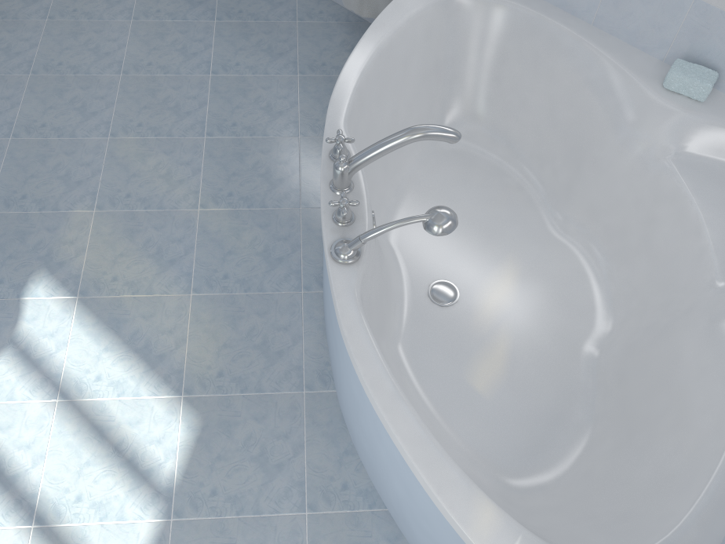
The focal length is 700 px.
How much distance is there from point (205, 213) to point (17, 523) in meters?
1.05

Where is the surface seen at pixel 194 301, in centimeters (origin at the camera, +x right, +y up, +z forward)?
(-50, -9, 208)

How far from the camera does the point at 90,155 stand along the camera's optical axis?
2.39 m

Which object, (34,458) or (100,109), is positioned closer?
(34,458)

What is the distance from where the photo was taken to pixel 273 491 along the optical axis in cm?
177

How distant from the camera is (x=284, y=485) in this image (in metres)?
1.78

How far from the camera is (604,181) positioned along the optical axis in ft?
7.11

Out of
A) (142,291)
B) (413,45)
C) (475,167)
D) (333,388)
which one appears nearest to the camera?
(333,388)

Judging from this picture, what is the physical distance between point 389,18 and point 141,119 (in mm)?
965

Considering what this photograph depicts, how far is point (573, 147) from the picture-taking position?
226cm

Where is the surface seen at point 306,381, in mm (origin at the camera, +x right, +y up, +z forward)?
(-157, -306, 1948)

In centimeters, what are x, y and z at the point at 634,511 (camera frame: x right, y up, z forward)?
(58, -51, 148)

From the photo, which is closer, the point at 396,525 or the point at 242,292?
the point at 396,525

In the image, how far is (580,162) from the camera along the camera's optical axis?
2233 mm

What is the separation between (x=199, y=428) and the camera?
185 cm

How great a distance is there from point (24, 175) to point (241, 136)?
0.73 meters

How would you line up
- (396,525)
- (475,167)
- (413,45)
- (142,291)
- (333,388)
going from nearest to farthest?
(396,525) → (333,388) → (142,291) → (413,45) → (475,167)

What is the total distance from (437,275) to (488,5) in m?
0.92

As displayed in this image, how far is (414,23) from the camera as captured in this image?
7.32ft

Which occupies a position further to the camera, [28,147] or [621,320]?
[28,147]

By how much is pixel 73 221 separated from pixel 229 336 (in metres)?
0.67

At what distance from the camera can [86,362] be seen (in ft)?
6.38

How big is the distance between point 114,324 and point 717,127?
1.83m
